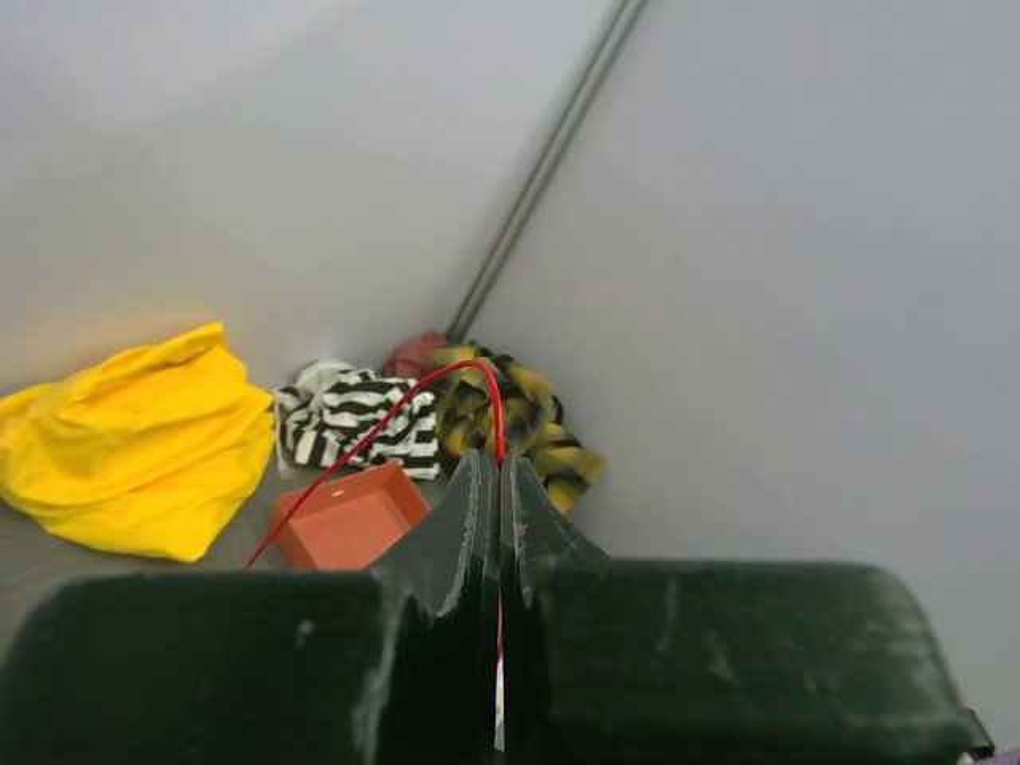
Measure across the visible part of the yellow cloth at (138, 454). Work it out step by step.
Physical size: about 22.1 cm
Opposite edges: (104, 363), (178, 558)
Size in pixels = sqrt((178 - 104)^2 + (558 - 363)^2) = 209 px
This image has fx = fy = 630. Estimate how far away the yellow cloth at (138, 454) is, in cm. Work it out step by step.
Distance from the camera = focal length * physical size / size in pixels = 630 * 22.1 / 209 = 66.6 cm
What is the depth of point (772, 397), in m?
0.777
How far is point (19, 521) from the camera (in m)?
0.656
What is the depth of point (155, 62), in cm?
53.9
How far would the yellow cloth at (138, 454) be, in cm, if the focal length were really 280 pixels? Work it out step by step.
Distance from the camera = focal length * physical size / size in pixels = 280 * 22.1 / 209 = 29.6 cm
